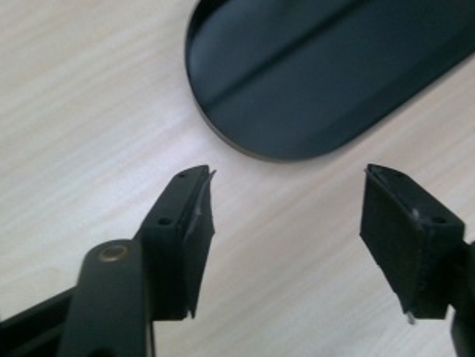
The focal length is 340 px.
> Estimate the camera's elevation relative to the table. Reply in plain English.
The lens's height over the table is 25.9 centimetres.
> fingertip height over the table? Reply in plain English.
To bring its tips level with the table, the hand must descend 14.7 centimetres.
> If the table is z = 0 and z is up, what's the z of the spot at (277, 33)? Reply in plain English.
Relative to the table, the height of the spot at (277, 33) is 0.0 centimetres.
